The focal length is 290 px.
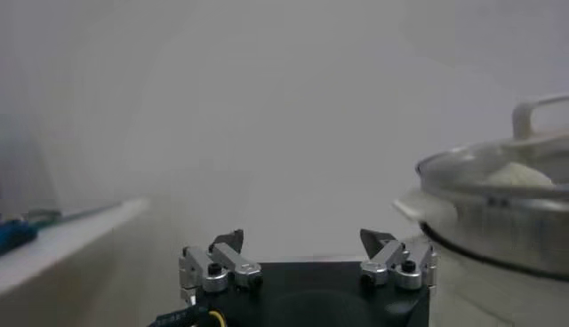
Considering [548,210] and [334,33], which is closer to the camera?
[548,210]

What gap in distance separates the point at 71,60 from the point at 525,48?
0.951 meters

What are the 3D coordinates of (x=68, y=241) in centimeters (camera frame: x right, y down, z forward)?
(-27.2, 9.3, 35.8)

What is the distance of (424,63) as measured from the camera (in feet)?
1.989

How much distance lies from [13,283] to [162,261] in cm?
41.7

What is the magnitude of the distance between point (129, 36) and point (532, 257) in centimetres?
72.9

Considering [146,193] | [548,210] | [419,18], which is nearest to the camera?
[548,210]

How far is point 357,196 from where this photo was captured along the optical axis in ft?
2.116

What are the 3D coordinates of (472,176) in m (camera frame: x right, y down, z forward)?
(0.267, 0.015, 0.418)

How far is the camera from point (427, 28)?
1.962 feet

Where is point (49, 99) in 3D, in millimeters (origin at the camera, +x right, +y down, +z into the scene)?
(-513, -143, 622)

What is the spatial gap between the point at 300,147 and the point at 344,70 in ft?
0.608

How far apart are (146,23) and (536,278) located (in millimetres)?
724

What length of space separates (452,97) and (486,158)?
0.234m

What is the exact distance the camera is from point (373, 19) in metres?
0.597

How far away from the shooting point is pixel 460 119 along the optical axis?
2.036ft

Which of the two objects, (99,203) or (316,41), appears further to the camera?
(99,203)

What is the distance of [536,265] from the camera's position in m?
0.226

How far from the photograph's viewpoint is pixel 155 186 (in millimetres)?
648

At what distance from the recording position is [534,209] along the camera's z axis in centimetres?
21.8

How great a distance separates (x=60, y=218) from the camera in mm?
500

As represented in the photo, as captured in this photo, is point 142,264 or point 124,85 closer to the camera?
point 124,85

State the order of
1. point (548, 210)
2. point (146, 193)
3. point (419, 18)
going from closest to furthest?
1. point (548, 210)
2. point (419, 18)
3. point (146, 193)
